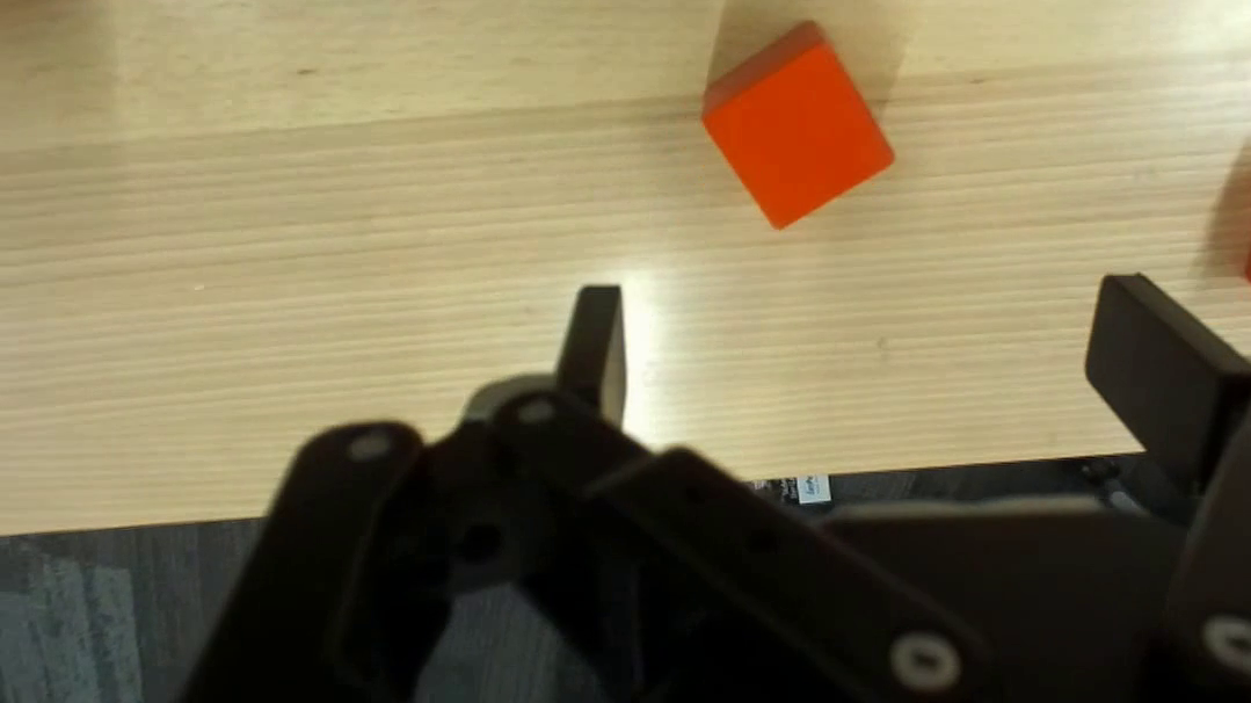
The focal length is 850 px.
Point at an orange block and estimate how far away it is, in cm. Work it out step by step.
Position in the image: (785, 115)
Opposite edges: (750, 58), (835, 196)
Size in pixels = sqrt((835 - 750)**2 + (196 - 58)**2) = 162 px
True size ~ 4.3 cm
Depth = focal length * true size / size in pixels = 850 * 4.3 / 162 = 22.6 cm
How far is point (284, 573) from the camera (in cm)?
8.2
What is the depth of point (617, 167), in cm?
24.4
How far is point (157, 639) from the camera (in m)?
1.398
